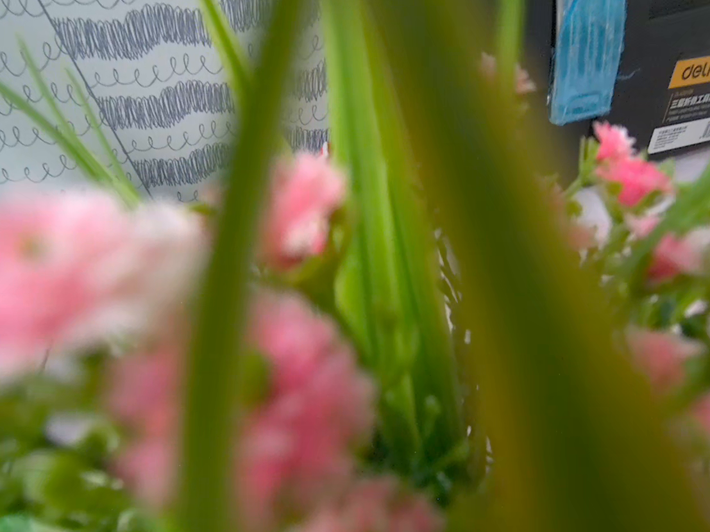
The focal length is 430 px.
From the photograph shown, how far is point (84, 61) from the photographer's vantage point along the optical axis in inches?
16.30

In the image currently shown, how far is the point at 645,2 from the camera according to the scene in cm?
24.3

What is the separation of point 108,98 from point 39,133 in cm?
6.4

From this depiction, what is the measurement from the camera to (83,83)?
42.3 cm

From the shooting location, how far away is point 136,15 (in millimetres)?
403

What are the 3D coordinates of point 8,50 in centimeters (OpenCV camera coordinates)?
(-25.8, -15.1, 40.3)

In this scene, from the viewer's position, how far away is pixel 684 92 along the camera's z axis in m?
0.287

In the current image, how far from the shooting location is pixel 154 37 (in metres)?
0.413

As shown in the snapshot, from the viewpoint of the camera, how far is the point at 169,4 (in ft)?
1.319

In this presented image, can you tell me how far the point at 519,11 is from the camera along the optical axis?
233mm

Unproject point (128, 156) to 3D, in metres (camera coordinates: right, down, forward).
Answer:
(-0.203, -0.092, 0.460)

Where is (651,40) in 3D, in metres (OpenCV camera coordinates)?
(0.190, -0.135, 0.254)

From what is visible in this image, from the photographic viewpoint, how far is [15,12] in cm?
39.0
